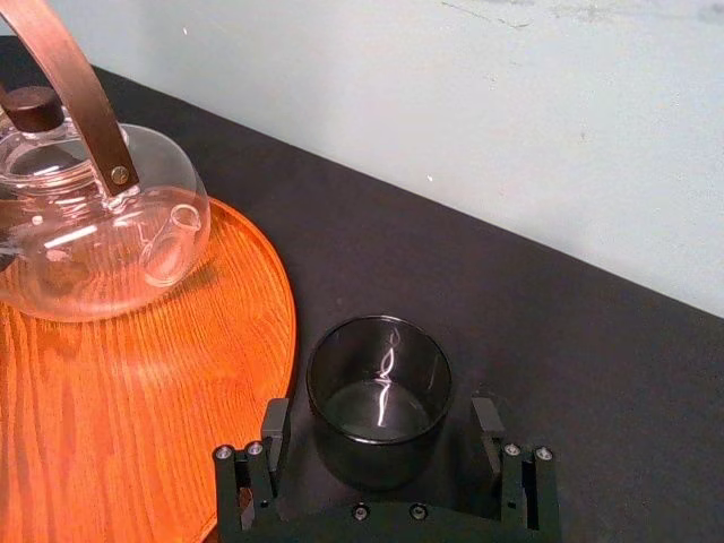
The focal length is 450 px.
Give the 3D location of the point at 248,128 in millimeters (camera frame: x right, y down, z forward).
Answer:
(-123, -159, 469)

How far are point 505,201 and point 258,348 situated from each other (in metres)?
0.218

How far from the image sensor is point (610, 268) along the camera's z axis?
330 millimetres

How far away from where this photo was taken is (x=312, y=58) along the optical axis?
14.75 inches

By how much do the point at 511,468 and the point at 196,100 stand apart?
0.503 meters

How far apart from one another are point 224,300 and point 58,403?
0.351 ft

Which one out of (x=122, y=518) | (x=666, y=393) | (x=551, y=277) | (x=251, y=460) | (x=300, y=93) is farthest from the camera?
(x=300, y=93)

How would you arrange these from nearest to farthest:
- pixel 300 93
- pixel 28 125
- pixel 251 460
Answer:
1. pixel 251 460
2. pixel 28 125
3. pixel 300 93

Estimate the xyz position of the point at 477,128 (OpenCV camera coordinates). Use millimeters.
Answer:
(83, -110, 326)

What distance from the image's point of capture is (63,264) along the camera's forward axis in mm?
246

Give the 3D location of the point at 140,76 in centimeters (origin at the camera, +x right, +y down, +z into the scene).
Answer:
(-27.3, -24.7, 53.9)

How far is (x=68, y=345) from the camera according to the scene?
0.270 meters

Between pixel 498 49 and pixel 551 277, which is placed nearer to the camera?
pixel 498 49

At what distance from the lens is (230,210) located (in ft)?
1.114

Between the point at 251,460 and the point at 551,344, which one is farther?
the point at 551,344

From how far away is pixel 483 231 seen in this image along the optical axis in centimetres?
35.4

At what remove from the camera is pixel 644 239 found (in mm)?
304

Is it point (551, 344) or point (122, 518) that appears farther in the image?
point (551, 344)

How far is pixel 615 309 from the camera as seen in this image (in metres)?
0.300

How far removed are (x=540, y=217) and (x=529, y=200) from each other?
0.051ft

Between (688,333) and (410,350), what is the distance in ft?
0.644

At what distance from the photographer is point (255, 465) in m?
0.150

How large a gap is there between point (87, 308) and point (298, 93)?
0.259 metres
